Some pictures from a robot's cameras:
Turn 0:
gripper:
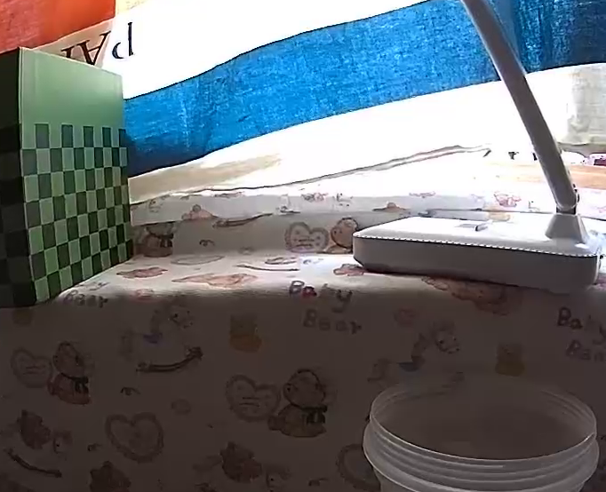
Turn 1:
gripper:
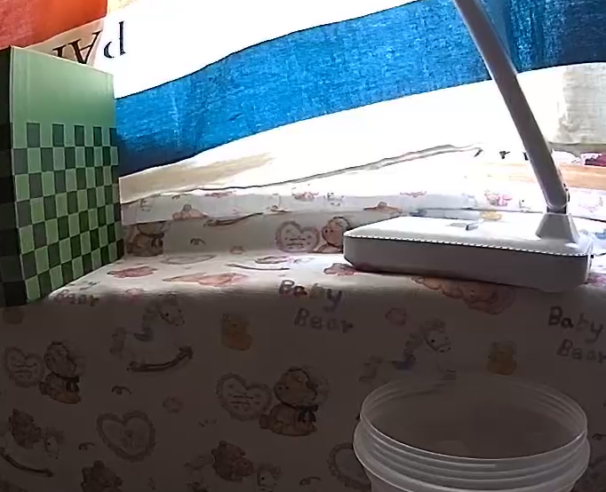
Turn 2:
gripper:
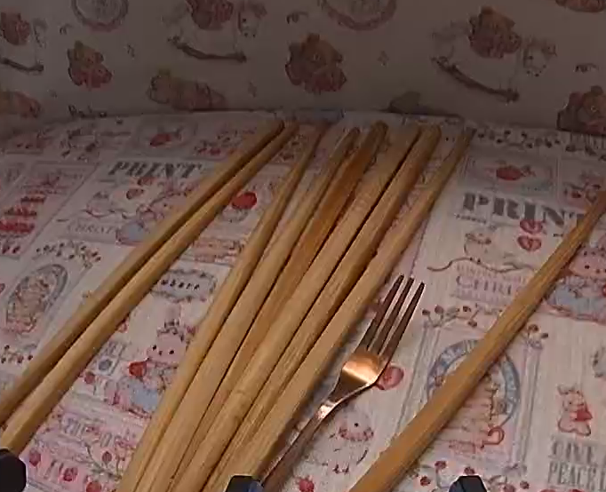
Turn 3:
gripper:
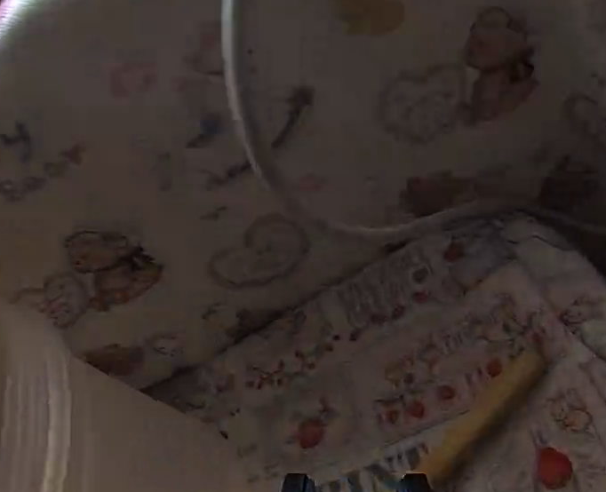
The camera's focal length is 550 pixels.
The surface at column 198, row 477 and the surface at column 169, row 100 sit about 5 inches from each other.
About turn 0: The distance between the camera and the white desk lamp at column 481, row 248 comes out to 10 inches.
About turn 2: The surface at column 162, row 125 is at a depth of 11 inches.
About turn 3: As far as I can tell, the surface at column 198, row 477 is 7 inches from the camera.
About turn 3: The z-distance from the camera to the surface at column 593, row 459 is 5 inches.
